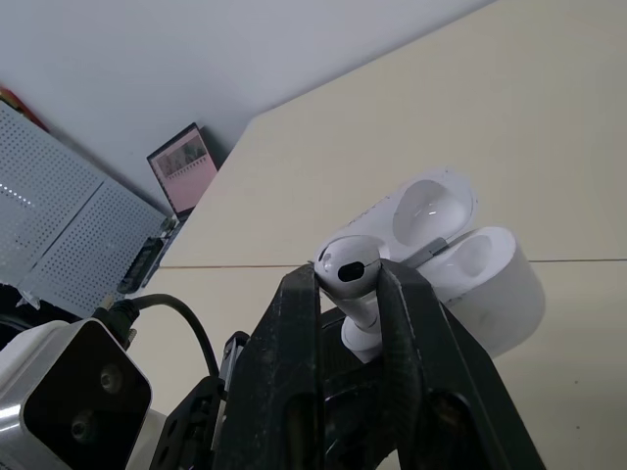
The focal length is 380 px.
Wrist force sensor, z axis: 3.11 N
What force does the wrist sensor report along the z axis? The wrist sensor reports 3.11 N along the z axis.
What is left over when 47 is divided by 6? The remainder is 5.
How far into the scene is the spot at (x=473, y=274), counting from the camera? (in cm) 9.9 centimeters
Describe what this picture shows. A dark gripper holds a white earbud above a pale table, with an open white earbud case just behind it and a perforated metal panel off to the left.
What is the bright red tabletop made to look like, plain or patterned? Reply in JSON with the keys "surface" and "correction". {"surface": "plain", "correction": "The tabletop is not bright red; it is a pale cream or beige colour."}
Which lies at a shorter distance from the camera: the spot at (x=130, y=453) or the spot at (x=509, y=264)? the spot at (x=509, y=264)
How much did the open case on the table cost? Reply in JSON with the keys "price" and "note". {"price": null, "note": "The photo can't show what the case cost."}
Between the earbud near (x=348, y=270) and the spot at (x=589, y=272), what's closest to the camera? the earbud near (x=348, y=270)
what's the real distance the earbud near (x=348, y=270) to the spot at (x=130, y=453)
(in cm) 10.3 centimeters
